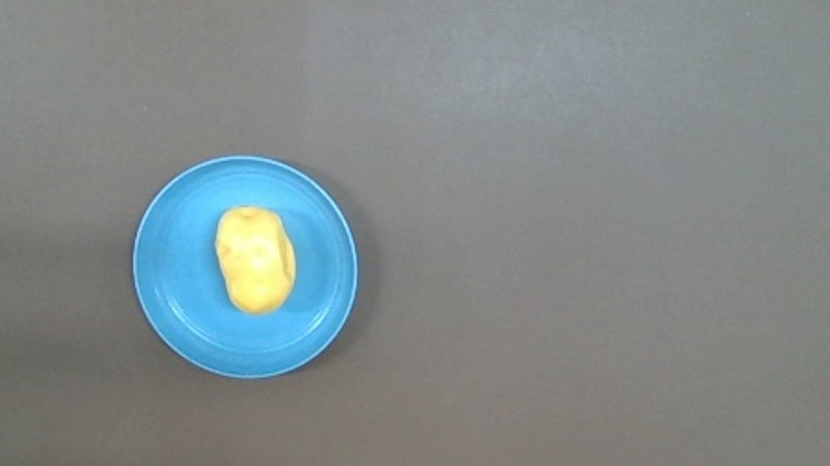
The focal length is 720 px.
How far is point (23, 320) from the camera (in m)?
0.672
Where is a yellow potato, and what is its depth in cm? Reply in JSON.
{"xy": [257, 256], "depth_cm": 59.4}
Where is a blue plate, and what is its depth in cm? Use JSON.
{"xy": [187, 304], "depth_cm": 65.3}
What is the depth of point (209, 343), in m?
0.657
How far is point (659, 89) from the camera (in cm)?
60.0
